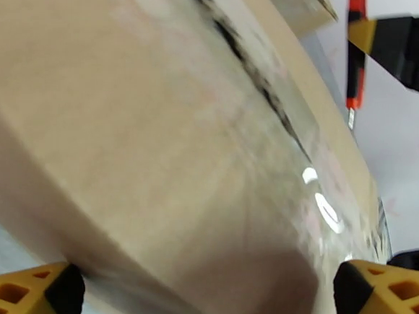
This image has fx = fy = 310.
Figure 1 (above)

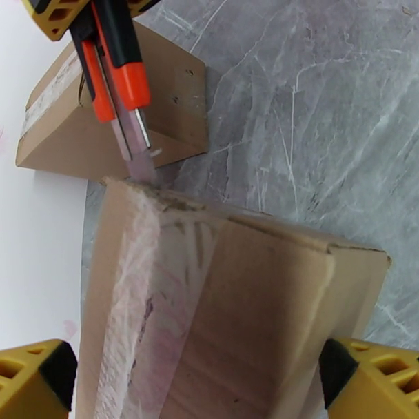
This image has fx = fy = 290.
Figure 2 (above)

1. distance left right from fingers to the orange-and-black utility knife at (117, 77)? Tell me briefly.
Maybe 3.6 centimeters to the left.
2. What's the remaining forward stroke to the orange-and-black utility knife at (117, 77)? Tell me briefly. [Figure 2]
The orange-and-black utility knife at (117, 77): 6.4 centimeters.
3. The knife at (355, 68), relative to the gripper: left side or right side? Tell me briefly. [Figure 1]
Right, no doubt.
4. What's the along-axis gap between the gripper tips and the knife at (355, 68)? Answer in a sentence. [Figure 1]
That'd be 20.8 centimeters.
